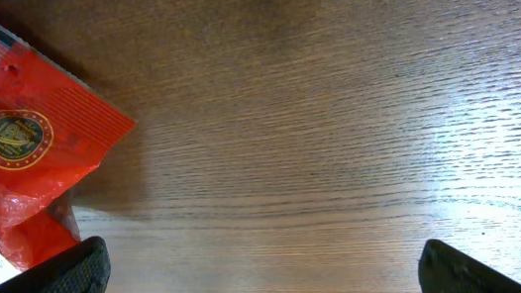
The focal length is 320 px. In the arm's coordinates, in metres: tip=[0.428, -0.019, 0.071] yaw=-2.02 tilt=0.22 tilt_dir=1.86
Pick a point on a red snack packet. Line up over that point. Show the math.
Red snack packet: at (35, 130)
Going straight down, the gripper lands at: (288, 123)
Offset right in the picture ≈ -0.116 m
Offset up in the picture ≈ 0.003 m
Picture right, in the arm's axes = (cos(yaw), sin(yaw)) = (cos(-2.02), sin(-2.02)) = (-0.434, -0.901)
Picture up, in the arm's axes = (-sin(yaw), cos(yaw)) = (0.901, -0.434)
Move = offset right × picture right + offset up × picture up = -0.116 × (-0.434, -0.901) + 0.003 × (0.901, -0.434) = (0.053, 0.103) m
Target = tip + move = (0.428, -0.019) + (0.053, 0.103) = (0.481, 0.084) m
Distance to move = √(0.053² + 0.103²) = 0.116 m
Lined up already (within 0.02 m)? 0.116 ≥ 0.02, so no
